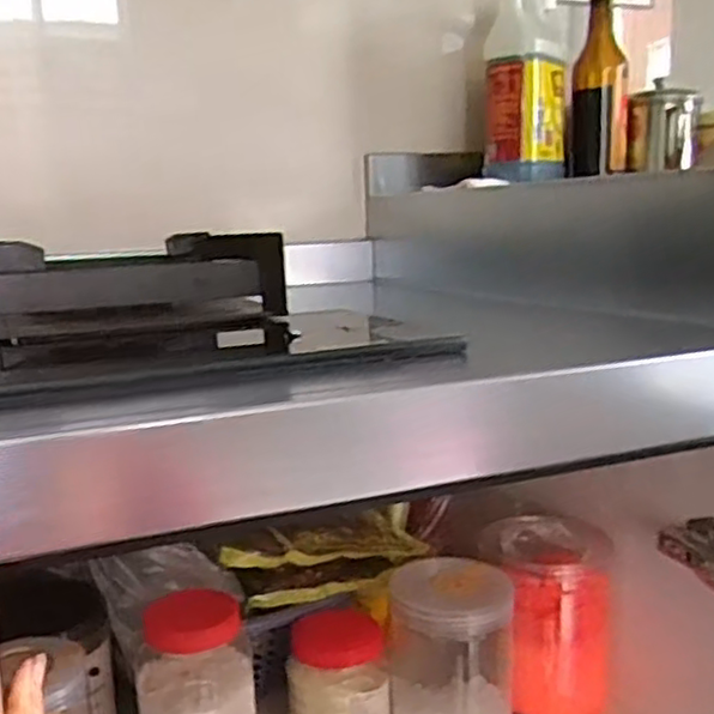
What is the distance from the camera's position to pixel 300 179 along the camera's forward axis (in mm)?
977

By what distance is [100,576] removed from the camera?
1.982 ft

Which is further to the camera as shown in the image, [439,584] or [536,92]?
[536,92]

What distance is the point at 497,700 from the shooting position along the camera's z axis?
2.095 ft

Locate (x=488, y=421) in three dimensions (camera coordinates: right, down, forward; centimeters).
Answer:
(18.3, 9.0, 114.4)

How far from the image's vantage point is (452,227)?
88.7 cm

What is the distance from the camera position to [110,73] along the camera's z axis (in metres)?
0.90

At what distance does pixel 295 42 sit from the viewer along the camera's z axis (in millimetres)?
930

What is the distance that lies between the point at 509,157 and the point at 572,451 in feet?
1.52

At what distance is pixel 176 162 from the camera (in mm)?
953

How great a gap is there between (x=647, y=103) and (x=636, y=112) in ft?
0.05

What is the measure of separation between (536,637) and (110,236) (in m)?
0.64

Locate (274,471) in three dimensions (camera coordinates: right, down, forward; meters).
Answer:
(-0.108, 0.151, 1.060)

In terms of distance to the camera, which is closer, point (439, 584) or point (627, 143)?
point (439, 584)

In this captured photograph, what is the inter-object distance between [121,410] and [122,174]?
452 millimetres

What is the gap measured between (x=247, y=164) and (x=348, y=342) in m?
0.48

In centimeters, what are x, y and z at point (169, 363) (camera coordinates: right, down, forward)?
(-13.5, 0.5, 58.0)

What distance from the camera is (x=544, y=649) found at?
26.61 inches

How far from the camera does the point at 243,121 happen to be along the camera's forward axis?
3.124 feet

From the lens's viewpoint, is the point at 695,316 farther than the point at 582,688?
No

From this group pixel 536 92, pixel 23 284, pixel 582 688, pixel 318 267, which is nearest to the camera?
pixel 23 284

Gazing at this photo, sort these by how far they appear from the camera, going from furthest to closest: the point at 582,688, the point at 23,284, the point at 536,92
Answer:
the point at 536,92 > the point at 582,688 > the point at 23,284

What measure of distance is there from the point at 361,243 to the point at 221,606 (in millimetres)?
517
